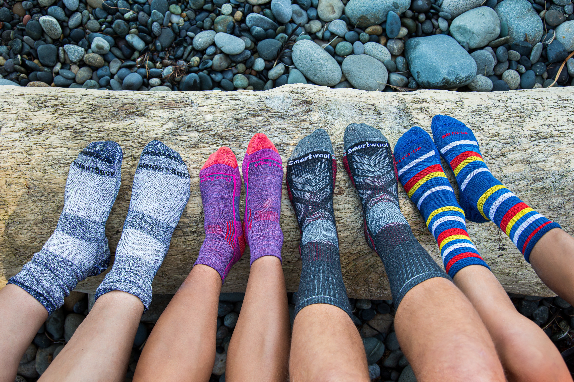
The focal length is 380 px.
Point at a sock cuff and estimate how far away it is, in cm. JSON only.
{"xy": [48, 279], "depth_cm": 57.3}
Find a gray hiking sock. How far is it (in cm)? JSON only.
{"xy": [316, 221], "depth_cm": 65.6}
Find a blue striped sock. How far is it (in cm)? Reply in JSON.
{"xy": [434, 199], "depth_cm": 68.3}
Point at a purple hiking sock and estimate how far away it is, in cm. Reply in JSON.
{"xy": [221, 212], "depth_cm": 67.9}
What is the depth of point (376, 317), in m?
0.810
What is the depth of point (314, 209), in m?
0.674
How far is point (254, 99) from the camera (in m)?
0.784
